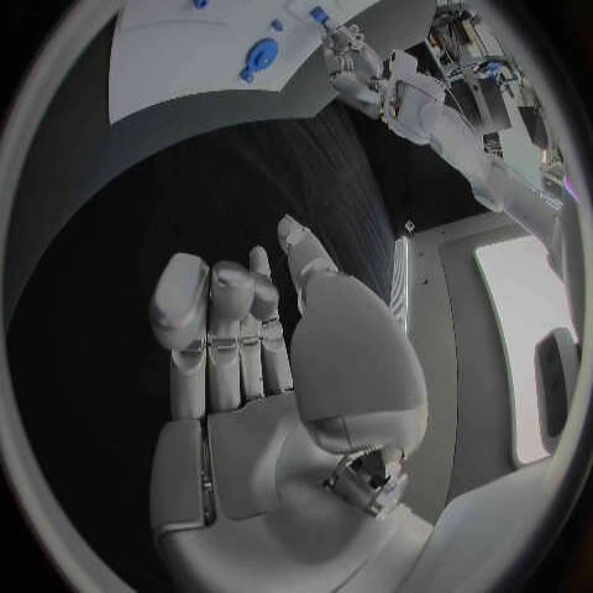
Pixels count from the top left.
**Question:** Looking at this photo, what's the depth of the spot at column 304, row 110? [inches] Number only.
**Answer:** 19.4

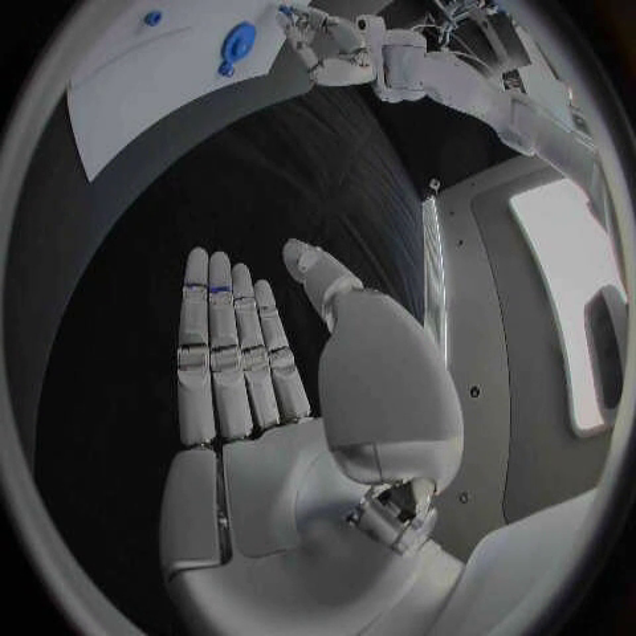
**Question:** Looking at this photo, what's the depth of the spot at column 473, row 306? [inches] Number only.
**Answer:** 57.8

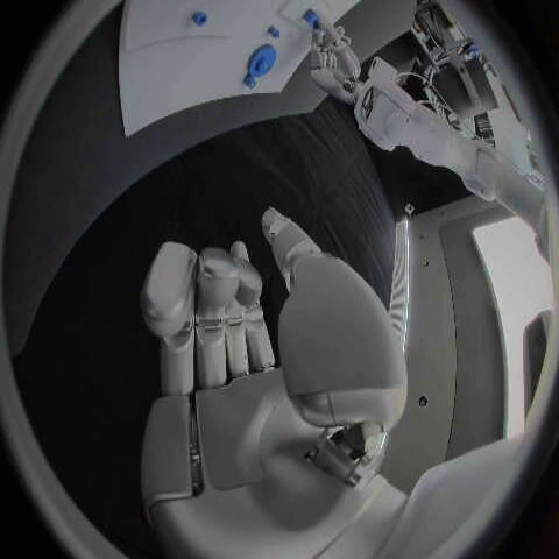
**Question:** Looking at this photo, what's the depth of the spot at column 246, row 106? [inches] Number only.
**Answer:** 11.6

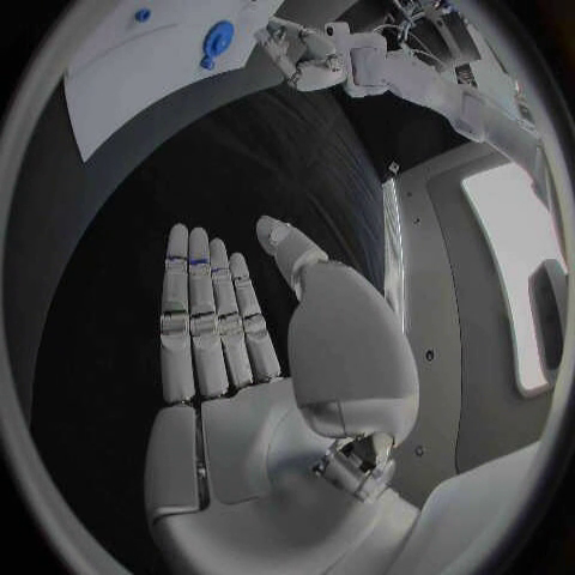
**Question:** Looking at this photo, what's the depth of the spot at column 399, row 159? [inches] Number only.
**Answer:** 81.3

